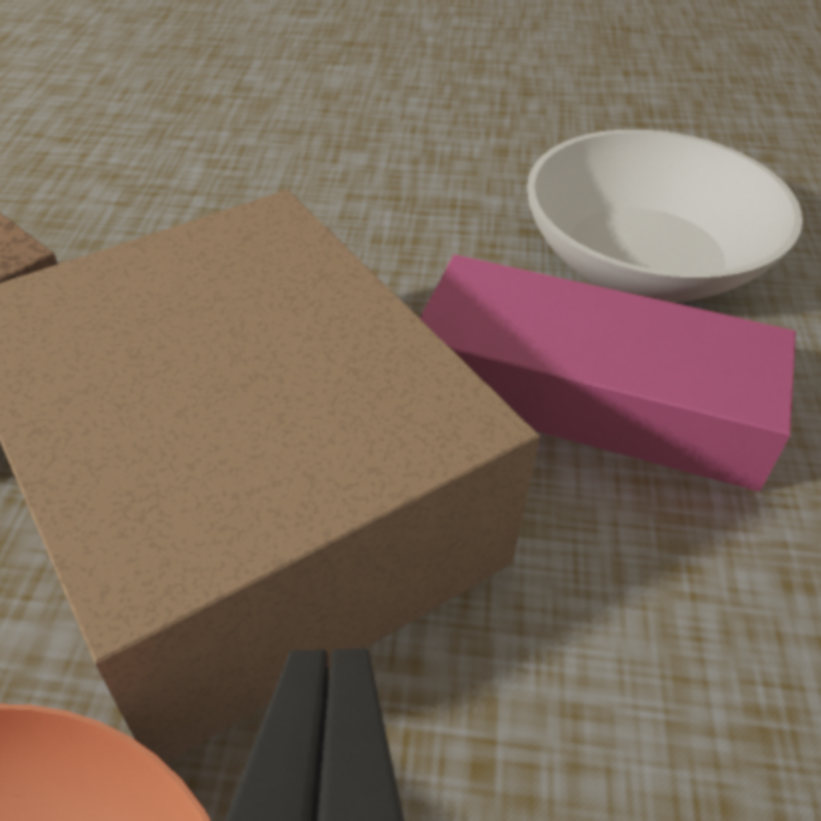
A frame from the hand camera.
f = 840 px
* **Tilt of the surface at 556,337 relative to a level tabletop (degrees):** 0
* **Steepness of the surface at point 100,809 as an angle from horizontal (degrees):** 42
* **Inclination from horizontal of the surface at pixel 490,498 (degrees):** 90
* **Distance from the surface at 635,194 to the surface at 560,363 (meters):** 0.206
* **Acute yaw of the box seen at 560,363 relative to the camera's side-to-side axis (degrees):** 19
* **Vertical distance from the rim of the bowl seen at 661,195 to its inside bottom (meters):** 0.037
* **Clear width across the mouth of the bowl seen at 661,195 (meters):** 0.142
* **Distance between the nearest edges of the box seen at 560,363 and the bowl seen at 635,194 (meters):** 0.017
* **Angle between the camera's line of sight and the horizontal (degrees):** 47
